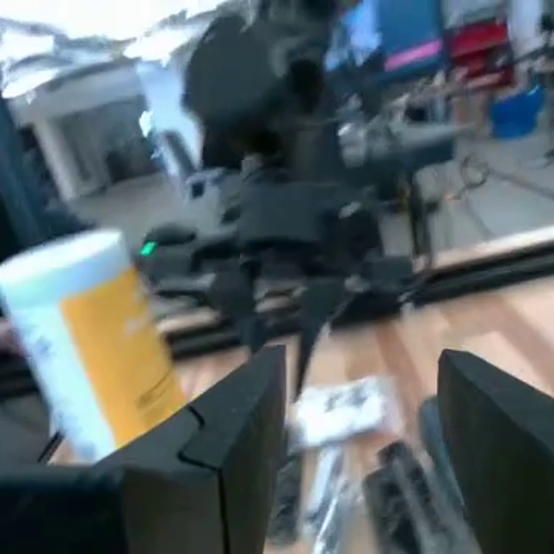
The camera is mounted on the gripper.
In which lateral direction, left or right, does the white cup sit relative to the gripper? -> left
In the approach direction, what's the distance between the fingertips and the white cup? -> 262 mm
